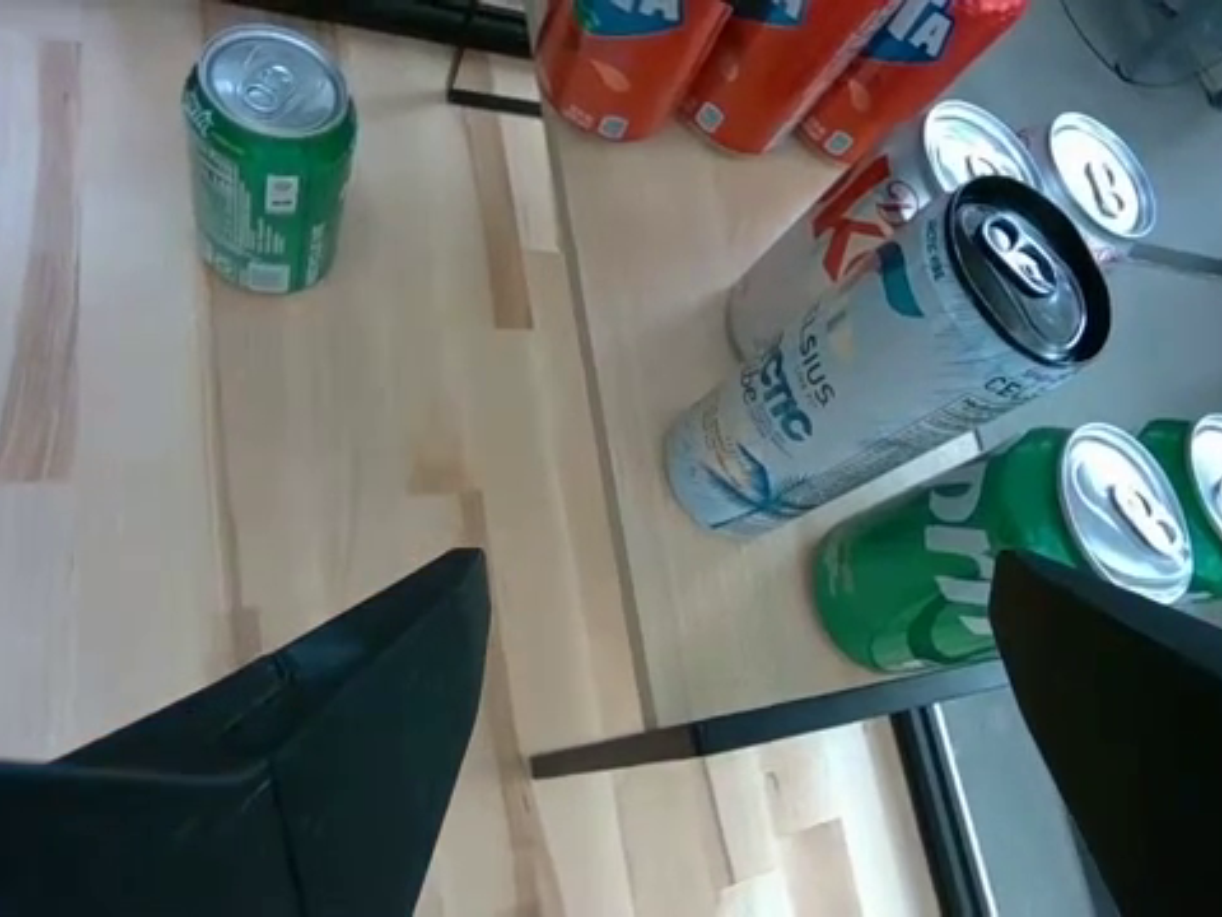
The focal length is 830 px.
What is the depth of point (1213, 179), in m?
2.76
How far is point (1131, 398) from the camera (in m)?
2.13
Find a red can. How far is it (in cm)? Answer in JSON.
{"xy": [935, 36], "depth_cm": 34.9}
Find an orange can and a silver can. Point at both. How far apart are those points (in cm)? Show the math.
Orange can: at (619, 47), depth ≈ 30.8 cm
Silver can: at (953, 149), depth ≈ 26.8 cm
Difference across the image ≈ 12.3 cm
Depth difference = 30.8 - 26.8 = 4.0 cm
Total distance = √(difference across the image² + depth difference²) = √(12.3² + 4.0²) = 12.9 cm
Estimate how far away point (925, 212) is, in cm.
20.3
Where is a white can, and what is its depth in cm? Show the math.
Position in the image: (1093, 177)
Opposite edges: (1052, 124), (1140, 239)
Size in pixels = √((1140 - 1052)² + (239 - 124)²) = 145 px
True size ≈ 5.3 cm
Distance = focal length · true size / size in pixels = 830 · 5.3 / 145 = 30.3 cm
